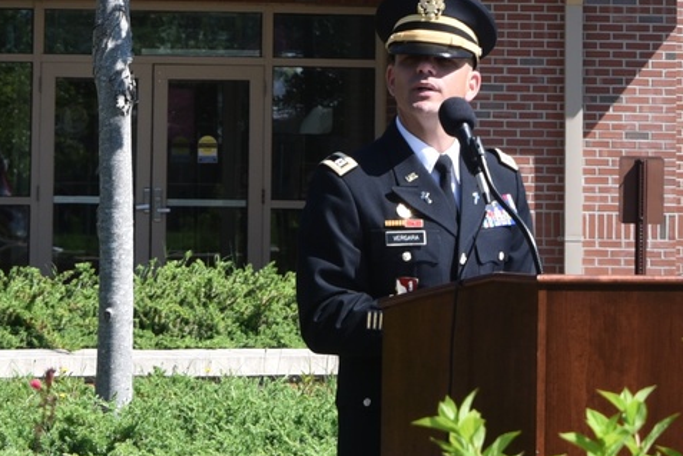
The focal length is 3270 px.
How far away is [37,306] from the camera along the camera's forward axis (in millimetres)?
20769

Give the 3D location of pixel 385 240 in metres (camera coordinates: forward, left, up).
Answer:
(7.32, -0.10, -0.03)

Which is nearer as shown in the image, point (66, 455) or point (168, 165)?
point (66, 455)

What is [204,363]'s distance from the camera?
17.5 m

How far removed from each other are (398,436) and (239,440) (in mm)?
3564

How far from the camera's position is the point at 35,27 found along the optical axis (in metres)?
29.2

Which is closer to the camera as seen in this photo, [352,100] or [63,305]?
[63,305]

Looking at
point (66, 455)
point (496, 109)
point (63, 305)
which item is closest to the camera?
point (66, 455)

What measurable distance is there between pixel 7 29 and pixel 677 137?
6.09 metres

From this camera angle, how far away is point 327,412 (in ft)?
36.0

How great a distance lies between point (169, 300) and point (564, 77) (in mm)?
6444

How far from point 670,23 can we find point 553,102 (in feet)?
4.06

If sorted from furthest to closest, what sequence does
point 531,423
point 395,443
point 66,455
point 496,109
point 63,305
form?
point 496,109 → point 63,305 → point 66,455 → point 395,443 → point 531,423

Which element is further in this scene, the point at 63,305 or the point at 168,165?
the point at 168,165

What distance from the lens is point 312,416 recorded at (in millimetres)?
10746

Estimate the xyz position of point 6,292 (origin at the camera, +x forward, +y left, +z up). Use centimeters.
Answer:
(2153, 222, -43)

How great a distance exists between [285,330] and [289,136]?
348 inches

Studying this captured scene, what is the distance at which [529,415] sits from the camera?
521 cm

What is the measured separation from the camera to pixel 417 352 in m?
6.14

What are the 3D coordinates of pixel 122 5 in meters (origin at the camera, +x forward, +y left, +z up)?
(12.86, 0.86, 0.88)

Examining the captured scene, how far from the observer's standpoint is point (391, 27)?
7626mm

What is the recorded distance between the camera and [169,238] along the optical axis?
2949cm

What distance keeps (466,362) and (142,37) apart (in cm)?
2390
